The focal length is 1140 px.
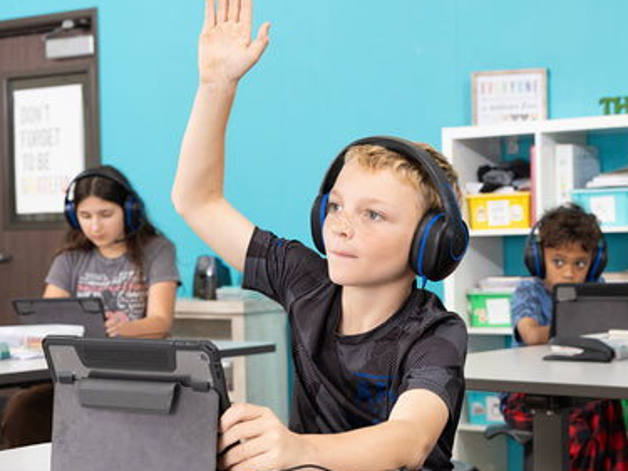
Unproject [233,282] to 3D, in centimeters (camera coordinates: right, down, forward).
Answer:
(-37, 22, 531)

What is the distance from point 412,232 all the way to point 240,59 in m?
0.35

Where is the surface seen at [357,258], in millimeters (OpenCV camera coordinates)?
(62, 33, 1627)

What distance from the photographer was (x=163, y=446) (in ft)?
4.31

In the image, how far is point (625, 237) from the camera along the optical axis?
4.43 meters

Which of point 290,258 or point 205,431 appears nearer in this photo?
point 205,431

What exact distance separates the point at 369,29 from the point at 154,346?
3.87 metres

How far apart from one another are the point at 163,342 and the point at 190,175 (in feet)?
1.54

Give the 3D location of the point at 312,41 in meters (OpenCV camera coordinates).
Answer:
(-0.01, -0.88, 5.15)

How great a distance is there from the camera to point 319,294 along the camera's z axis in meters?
1.77

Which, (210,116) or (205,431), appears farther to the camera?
(210,116)

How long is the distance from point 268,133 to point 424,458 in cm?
390

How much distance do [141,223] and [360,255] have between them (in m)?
2.45

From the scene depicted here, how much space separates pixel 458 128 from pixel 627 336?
5.46 ft

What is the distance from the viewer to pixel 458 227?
1640mm

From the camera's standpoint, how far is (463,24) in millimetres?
4764

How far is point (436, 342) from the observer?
1603mm

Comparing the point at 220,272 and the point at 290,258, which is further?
the point at 220,272

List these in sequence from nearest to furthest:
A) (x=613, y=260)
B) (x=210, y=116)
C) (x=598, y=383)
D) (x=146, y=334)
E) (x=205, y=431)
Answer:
(x=205, y=431)
(x=210, y=116)
(x=598, y=383)
(x=146, y=334)
(x=613, y=260)

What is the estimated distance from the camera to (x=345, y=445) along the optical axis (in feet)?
4.51

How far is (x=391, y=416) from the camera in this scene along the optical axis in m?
1.50

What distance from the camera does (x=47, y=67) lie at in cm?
594

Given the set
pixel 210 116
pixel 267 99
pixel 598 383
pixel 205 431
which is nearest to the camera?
pixel 205 431
